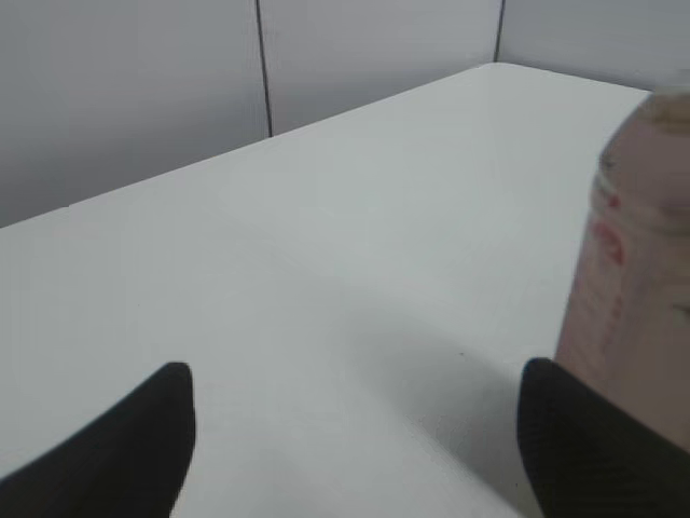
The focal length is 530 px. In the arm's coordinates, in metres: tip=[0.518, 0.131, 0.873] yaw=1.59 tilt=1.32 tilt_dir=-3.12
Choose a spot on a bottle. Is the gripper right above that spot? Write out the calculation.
Bottle: pixel (636, 270)
Going straight down, the gripper lands: below the picture
Offset right in the picture ≈ 0.079 m
Offset up in the picture ≈ 0.041 m
Picture right, in the arm's axes = (cos(yaw), sin(yaw)) = (cos(1.59), sin(1.59)) = (-0.019, 1.000)
Picture up, in the arm's axes = (-sin(yaw), cos(yaw)) = (-1.000, -0.019)
Move = offset right × picture right + offset up × picture up = 0.079 × (-0.019, 1.000) + 0.041 × (-1.000, -0.019) = (-0.043, 0.078) m
Goal = tip + move = (0.518, 0.131) + (-0.043, 0.078) = (0.475, 0.209) m
Distance to move = √((-0.043)² + 0.078²) = 0.089 m
Lined up (within 0.02 m)? 0.089 ≥ 0.02, so no
